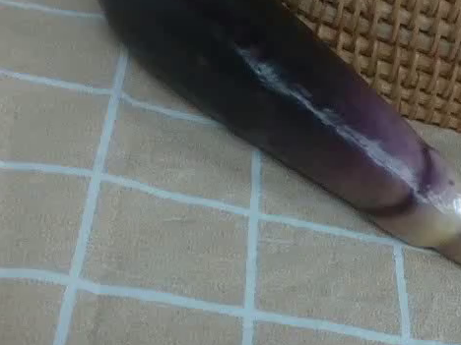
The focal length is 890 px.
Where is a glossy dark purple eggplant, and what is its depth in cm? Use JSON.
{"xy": [280, 96], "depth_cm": 27.8}
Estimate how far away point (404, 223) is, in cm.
29.0
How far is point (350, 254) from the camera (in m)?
0.286
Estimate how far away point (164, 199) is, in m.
0.275
